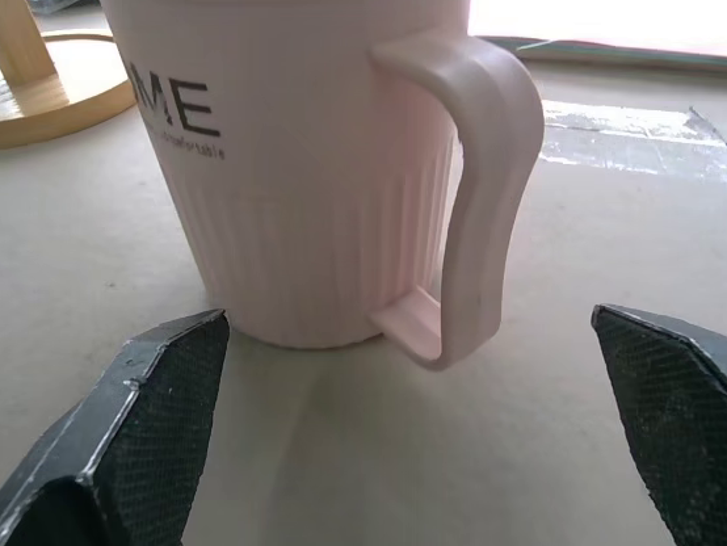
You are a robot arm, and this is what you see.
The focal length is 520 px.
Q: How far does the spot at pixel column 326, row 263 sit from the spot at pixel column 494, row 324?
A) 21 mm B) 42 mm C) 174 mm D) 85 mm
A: B
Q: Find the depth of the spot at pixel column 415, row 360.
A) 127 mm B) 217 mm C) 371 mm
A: A
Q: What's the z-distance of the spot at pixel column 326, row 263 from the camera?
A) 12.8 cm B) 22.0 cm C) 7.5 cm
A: A
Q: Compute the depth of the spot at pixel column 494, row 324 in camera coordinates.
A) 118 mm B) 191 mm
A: A
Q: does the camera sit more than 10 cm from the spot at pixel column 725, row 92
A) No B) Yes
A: B
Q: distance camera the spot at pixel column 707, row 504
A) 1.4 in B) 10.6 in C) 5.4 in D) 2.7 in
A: D
